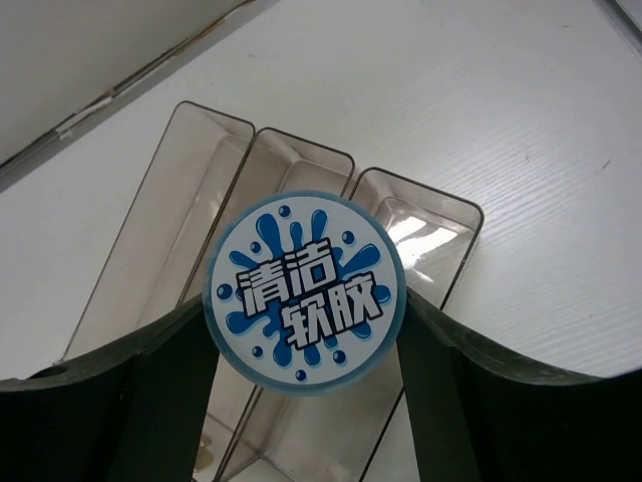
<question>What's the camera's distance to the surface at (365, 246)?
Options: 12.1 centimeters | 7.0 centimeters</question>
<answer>12.1 centimeters</answer>
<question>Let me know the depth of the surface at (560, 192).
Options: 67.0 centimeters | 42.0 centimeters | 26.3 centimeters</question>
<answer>26.3 centimeters</answer>
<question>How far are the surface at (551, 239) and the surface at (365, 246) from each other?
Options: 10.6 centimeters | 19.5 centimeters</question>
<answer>19.5 centimeters</answer>
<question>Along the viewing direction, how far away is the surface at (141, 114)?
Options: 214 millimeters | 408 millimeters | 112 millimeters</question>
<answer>408 millimeters</answer>
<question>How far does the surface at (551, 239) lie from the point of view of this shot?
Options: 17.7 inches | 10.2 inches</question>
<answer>10.2 inches</answer>
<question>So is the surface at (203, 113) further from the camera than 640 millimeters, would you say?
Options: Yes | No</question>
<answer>No</answer>
